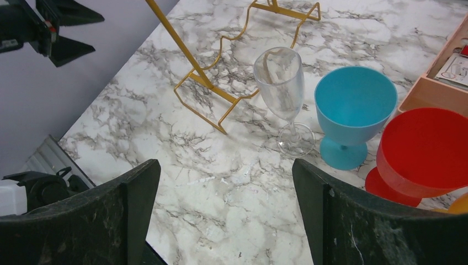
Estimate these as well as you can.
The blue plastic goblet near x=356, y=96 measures 8.0 cm across.
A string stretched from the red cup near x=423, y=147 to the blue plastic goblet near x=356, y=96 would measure 9.3 cm.
